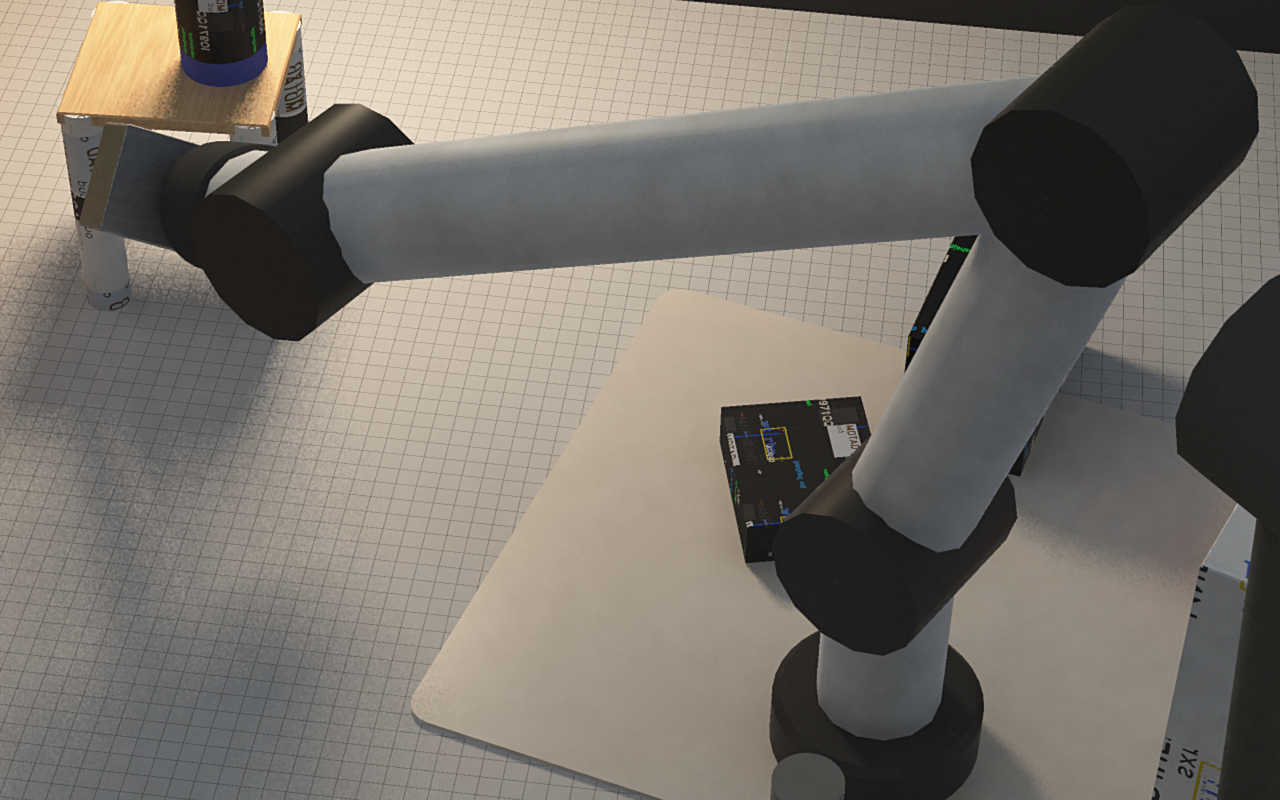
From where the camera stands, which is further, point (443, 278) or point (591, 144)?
point (443, 278)

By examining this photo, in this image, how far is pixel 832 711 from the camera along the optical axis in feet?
4.501

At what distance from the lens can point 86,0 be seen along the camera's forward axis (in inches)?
73.00

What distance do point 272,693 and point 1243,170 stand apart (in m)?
0.681

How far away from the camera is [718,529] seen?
1.517m

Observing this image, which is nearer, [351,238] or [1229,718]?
[1229,718]

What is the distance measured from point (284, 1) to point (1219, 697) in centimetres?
82.1

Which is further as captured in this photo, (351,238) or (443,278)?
(443,278)

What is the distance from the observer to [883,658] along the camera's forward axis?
133.1cm

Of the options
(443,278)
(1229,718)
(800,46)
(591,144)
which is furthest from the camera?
(800,46)

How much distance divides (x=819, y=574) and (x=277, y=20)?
19.95 inches

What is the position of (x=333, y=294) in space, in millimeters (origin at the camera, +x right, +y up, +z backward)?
(-134, 46, -1287)

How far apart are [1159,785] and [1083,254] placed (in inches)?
14.76

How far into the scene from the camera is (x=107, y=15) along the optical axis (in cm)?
161.2

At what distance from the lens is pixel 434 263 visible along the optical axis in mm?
1266

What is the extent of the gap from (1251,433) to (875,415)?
2.363ft

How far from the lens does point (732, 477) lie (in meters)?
1.522

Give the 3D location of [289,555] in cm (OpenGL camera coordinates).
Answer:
(-17.9, -8.0, -150.3)

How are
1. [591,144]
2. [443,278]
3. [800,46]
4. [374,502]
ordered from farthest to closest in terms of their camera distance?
[800,46]
[443,278]
[374,502]
[591,144]

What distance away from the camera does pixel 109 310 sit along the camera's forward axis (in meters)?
1.638

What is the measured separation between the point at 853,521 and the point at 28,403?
529mm

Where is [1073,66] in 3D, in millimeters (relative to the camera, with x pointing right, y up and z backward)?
(161, 124, -1088)

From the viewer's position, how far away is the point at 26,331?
5.331ft
